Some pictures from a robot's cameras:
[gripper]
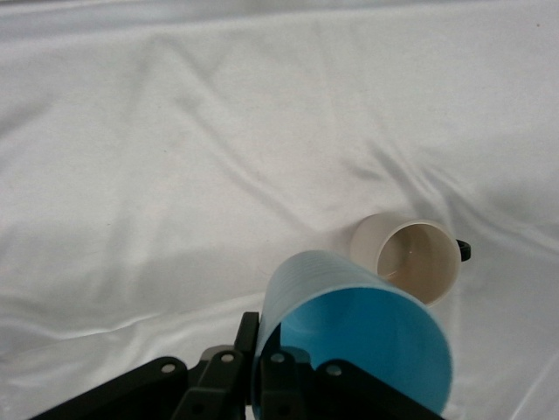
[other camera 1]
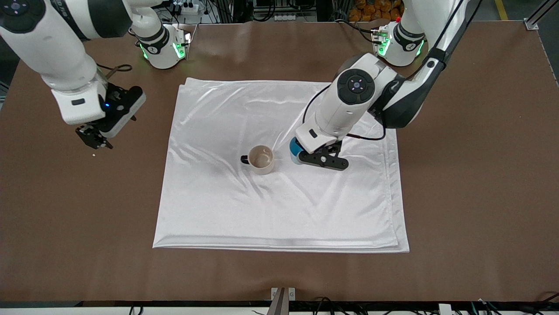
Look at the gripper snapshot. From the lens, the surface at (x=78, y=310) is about 0.381 m away.
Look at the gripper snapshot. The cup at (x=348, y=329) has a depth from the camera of 0.199 m.
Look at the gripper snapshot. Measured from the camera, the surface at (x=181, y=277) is 0.393 m away.
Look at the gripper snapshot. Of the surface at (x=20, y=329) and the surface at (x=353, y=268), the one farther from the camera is the surface at (x=20, y=329).
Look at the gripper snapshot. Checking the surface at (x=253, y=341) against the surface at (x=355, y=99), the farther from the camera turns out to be the surface at (x=355, y=99).
